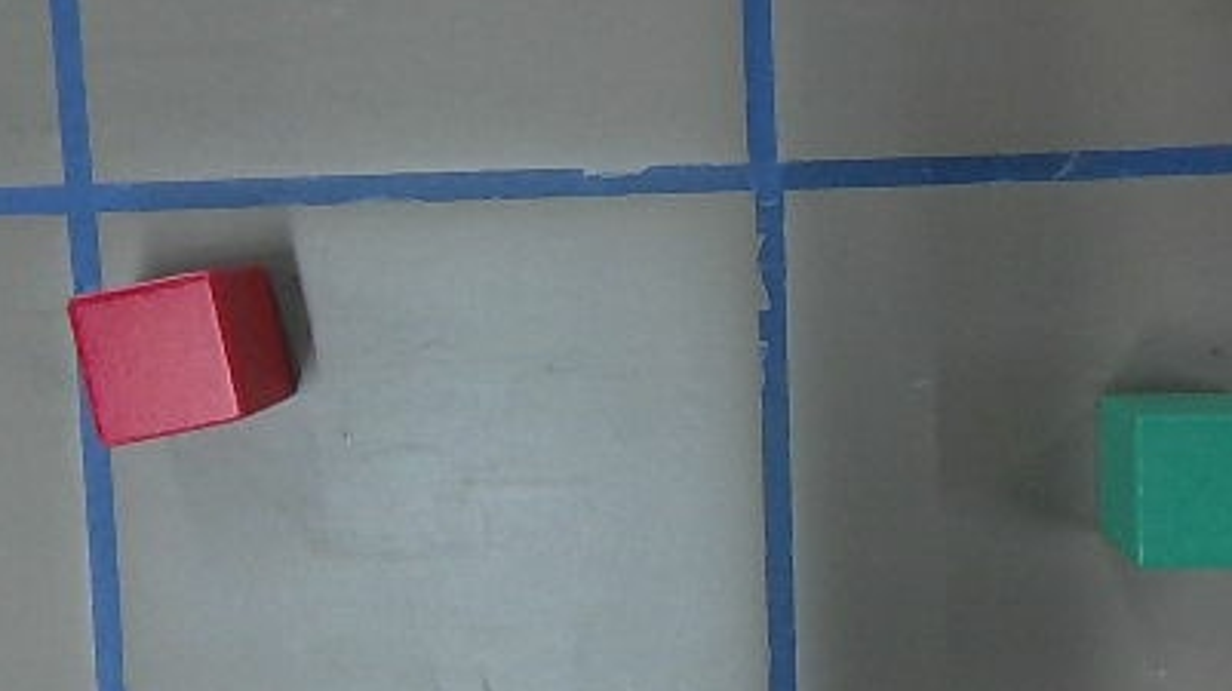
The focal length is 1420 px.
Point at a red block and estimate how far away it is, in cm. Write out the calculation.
Position in the image: (185, 354)
Edge pixels: (85, 374), (280, 331)
Apparent span = √((280 - 85)² + (374 - 331)²) = 200 px
Actual span ≈ 6.5 cm
Depth = focal length · actual span / apparent span = 1420 · 6.5 / 200 = 46.1 cm
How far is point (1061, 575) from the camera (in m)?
0.501
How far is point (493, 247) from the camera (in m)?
0.497
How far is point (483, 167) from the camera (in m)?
0.495
